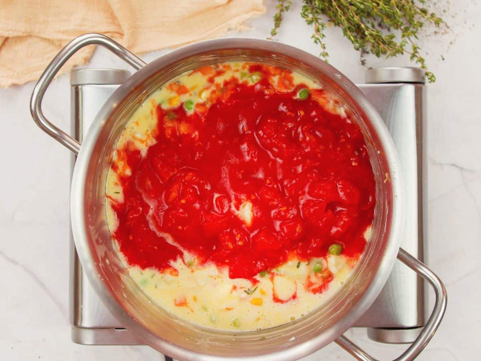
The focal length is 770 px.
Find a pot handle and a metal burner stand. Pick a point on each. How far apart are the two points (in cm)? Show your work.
Pot handle: pixel (55, 69), depth ≈ 55.2 cm
Metal burner stand: pixel (411, 149), depth ≈ 59.1 cm
Offset in the image plane ≈ 26.8 cm
Depth offset = 59.1 - 55.2 = 3.9 cm
Total distance = √(offset in the image plane² + depth offset²) = √(26.8² + 3.9²) = 27.1 cm
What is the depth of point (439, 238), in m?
0.66
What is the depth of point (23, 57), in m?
0.66
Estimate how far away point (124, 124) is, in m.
0.57
